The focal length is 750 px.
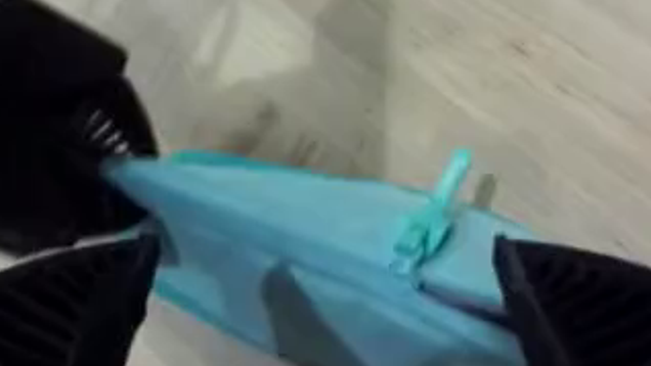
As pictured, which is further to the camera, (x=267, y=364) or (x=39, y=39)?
(x=267, y=364)

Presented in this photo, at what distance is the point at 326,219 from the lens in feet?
0.941

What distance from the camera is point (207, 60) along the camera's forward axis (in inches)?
16.46

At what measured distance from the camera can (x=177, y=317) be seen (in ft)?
1.283

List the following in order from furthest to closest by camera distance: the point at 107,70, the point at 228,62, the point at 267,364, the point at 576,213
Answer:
the point at 228,62 > the point at 267,364 > the point at 576,213 > the point at 107,70

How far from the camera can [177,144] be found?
0.413 meters

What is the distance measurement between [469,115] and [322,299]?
0.449 feet

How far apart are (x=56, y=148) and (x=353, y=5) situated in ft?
0.607

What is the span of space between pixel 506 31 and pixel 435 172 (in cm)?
7.9

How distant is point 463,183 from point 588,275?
20.8 cm

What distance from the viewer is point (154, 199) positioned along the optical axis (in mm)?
303

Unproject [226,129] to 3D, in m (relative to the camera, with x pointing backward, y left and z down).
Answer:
(-0.405, 0.054, -0.029)

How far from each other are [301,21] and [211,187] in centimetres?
14.4

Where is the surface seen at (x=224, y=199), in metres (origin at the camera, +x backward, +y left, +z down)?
(-0.292, 0.040, 0.006)

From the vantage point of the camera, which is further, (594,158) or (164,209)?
(594,158)

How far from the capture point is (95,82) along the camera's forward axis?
0.295 meters

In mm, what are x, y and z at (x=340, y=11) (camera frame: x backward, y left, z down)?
(-401, -8, -92)

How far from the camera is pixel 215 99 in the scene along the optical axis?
412 mm

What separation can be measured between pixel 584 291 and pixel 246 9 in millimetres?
307

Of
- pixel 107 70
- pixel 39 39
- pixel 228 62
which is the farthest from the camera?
pixel 228 62

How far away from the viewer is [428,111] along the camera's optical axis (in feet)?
1.232

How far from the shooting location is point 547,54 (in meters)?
0.365

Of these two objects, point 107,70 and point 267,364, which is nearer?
point 107,70
